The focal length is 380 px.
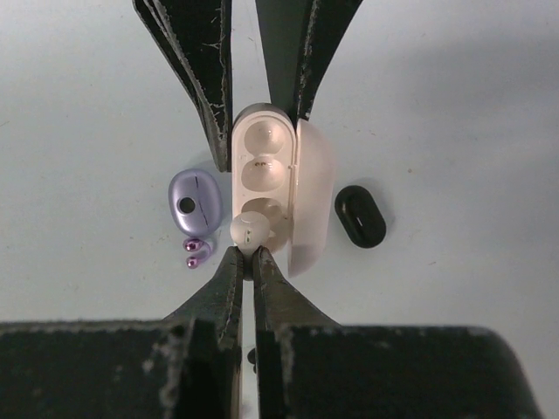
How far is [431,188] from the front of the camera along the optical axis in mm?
420

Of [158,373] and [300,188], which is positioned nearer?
[158,373]

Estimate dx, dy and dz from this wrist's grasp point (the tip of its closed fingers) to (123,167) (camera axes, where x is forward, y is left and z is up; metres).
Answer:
(0.196, 0.136, 0.058)

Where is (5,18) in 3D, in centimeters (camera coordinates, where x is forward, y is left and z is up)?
(31.7, 24.5, 17.1)

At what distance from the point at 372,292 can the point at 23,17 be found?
431mm

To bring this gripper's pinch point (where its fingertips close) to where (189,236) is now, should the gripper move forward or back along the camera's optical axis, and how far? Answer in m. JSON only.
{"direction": "forward", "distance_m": 0.212}

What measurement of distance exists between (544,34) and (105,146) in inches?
19.47

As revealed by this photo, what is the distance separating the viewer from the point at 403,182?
1.352 ft

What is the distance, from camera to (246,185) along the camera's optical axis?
14.7cm

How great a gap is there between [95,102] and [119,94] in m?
0.02

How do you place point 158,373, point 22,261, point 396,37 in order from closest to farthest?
1. point 158,373
2. point 22,261
3. point 396,37

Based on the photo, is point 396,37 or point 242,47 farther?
point 396,37

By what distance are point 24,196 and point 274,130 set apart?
0.30 metres

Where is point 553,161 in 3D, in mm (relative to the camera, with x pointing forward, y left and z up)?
(455, -315, 55)

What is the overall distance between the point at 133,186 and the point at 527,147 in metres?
0.43

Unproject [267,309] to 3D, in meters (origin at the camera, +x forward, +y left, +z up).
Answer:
(0.084, 0.003, -0.022)

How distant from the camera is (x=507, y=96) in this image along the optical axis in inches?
17.25

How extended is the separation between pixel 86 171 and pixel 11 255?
10.2 cm

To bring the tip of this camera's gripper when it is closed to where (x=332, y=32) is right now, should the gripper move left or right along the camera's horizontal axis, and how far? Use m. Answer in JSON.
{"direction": "right", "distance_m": 0.028}

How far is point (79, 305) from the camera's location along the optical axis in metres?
0.34

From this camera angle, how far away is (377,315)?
0.41 m

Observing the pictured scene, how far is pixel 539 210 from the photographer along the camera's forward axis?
1.486ft

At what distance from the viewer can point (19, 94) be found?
32.2 cm

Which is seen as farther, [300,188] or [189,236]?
[189,236]

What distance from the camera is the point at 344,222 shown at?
1.252ft

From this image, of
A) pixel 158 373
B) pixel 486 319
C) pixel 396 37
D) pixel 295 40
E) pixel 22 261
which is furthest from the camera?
pixel 486 319

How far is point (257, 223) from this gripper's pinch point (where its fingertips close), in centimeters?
1.4
